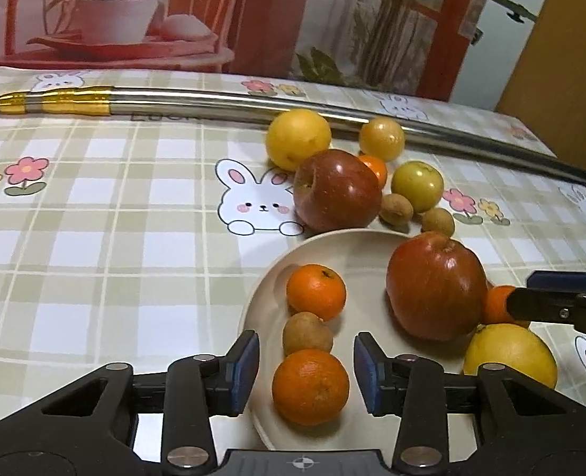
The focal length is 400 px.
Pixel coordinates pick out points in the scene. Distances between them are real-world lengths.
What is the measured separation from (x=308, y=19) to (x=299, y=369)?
641 millimetres

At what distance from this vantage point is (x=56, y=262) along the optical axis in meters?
0.220

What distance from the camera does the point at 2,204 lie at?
9.47 inches

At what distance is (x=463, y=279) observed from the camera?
0.652 feet

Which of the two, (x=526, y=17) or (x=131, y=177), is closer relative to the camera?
(x=131, y=177)

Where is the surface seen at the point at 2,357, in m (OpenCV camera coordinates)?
(-0.160, 0.064, 0.166)

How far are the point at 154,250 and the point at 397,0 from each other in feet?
2.139

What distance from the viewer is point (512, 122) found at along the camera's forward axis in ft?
2.024

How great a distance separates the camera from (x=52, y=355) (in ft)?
0.582

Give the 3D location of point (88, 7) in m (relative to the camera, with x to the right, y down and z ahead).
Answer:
(-0.333, -0.372, 0.493)

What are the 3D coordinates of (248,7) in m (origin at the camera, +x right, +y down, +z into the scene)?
(-0.078, -0.389, 0.583)

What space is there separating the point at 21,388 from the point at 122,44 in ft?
1.932

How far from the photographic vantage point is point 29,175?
0.881ft

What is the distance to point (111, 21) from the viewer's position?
52.6 cm

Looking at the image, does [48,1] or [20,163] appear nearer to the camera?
[20,163]

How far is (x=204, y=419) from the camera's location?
0.233 ft

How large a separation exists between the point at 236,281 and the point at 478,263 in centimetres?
14.6

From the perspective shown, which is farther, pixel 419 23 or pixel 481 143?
pixel 419 23

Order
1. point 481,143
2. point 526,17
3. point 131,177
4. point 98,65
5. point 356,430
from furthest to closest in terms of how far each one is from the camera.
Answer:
point 526,17
point 98,65
point 481,143
point 131,177
point 356,430

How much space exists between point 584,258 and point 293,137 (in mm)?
342

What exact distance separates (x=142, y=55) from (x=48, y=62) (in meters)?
0.173

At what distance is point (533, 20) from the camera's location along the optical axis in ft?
2.585

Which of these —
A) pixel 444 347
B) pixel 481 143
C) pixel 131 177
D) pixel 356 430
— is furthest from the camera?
pixel 481 143
